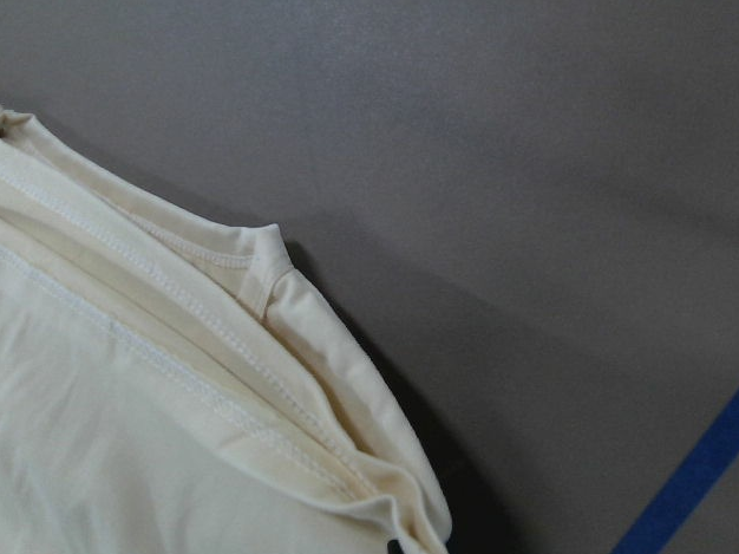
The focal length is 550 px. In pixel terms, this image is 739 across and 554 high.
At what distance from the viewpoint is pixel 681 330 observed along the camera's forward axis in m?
0.16

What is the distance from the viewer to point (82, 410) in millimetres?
234

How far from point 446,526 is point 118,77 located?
231 mm

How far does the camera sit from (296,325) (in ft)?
0.66

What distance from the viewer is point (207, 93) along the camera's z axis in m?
0.23

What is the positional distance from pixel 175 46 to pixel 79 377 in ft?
0.49

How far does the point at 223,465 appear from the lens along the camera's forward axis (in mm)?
200

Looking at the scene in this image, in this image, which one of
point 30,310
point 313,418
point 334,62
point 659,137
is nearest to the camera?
point 659,137

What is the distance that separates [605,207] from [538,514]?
0.10 metres

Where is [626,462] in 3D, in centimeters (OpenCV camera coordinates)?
(7.9, 5.7, 16.7)

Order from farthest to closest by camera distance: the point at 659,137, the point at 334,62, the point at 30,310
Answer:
the point at 30,310 > the point at 334,62 > the point at 659,137

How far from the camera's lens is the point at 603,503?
16.9 centimetres

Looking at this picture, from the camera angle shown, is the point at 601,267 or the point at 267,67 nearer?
the point at 601,267

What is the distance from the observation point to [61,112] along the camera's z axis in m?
0.26

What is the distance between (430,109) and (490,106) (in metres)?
0.02

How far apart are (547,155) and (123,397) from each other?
18.9cm

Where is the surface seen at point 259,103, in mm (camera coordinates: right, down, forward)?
(-45, -70, 221)

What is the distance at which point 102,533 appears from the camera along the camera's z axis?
0.731 feet

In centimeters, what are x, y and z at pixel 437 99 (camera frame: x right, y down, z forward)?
(2.4, -6.3, 19.3)

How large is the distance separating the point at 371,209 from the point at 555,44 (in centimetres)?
8.3

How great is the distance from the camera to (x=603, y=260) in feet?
0.56

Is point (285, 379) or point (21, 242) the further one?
point (21, 242)
